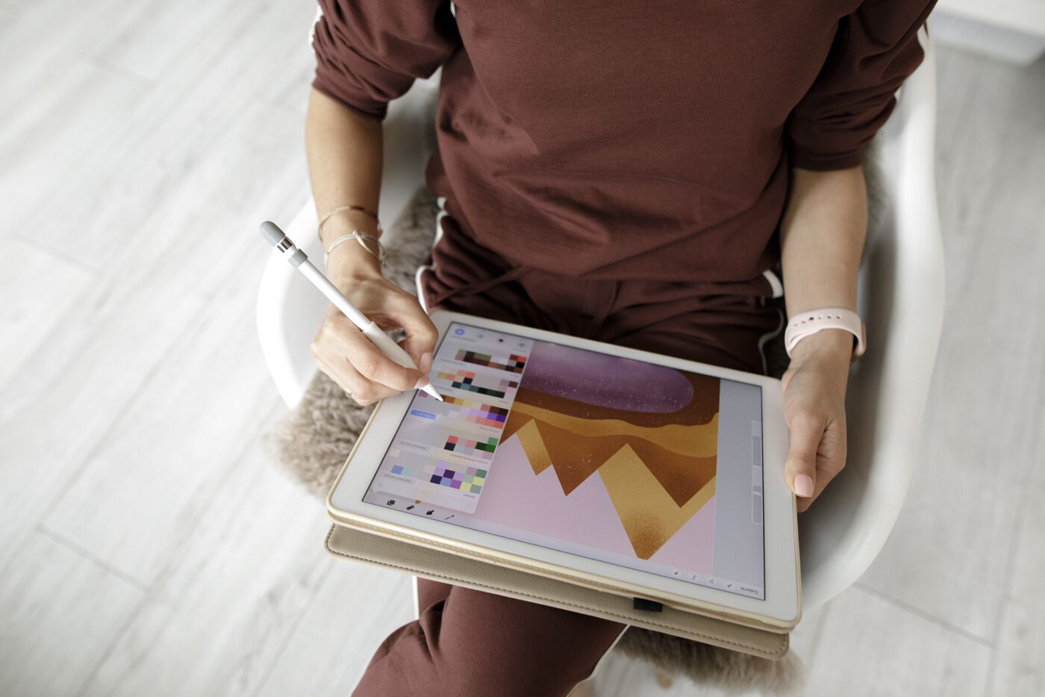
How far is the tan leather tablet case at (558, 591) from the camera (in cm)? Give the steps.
Edge pixels: (325, 539), (784, 649)
Physical size: about 36.2 cm
Apparent size = sqrt((784 - 325)^2 + (649 - 539)^2) = 472 px
Focal length: about 700 px
Distance = focal length * physical size / apparent size = 700 * 36.2 / 472 = 53.7 cm
